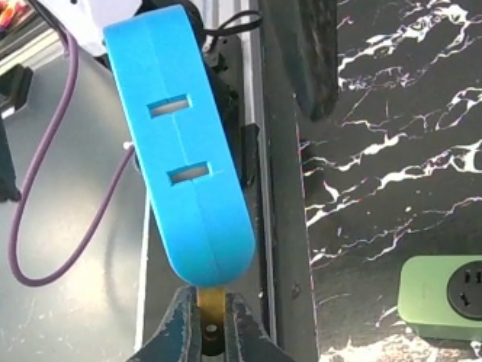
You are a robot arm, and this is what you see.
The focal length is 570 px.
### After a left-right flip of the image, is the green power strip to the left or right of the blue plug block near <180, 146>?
left

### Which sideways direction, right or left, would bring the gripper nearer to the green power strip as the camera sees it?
right

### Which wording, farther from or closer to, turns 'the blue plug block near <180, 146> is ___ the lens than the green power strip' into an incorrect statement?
farther from

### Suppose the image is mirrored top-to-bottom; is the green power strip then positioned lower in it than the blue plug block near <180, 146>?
no

